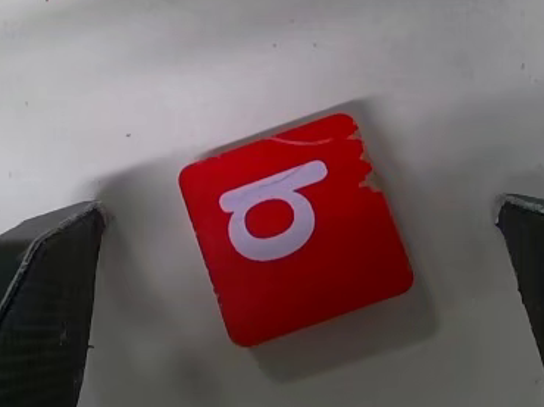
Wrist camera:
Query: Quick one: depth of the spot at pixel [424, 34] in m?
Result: Roughly 0.110 m.
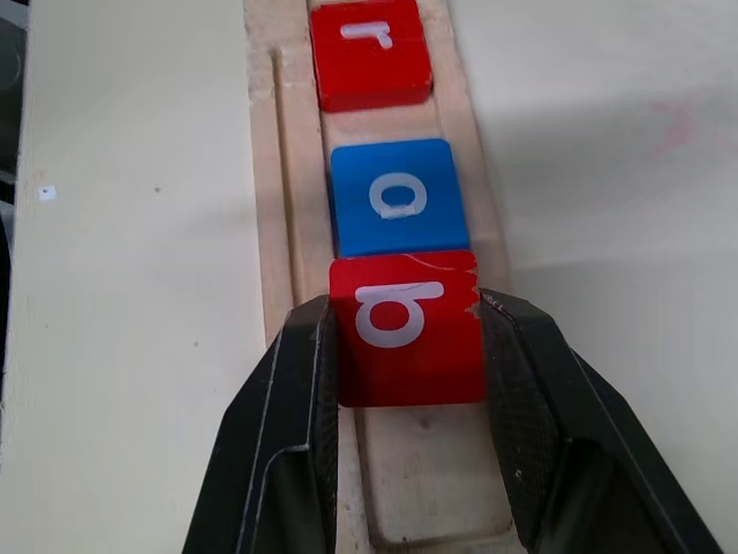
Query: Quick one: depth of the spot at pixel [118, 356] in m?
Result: Roughly 0.122 m.
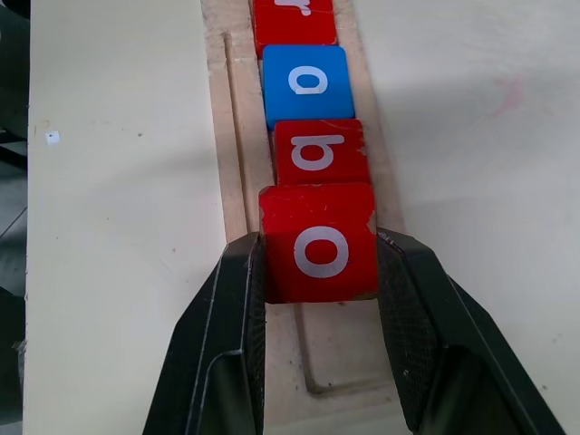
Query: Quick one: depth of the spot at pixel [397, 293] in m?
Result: Roughly 0.078 m.
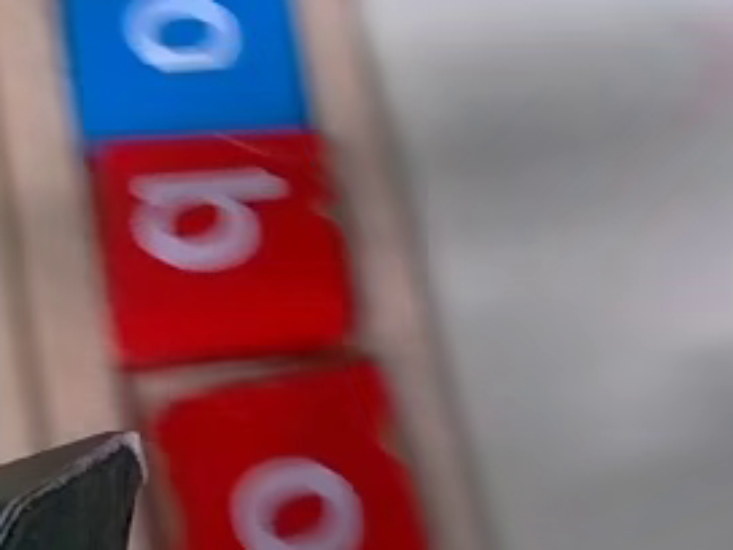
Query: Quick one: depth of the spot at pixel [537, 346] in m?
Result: Roughly 0.146 m.
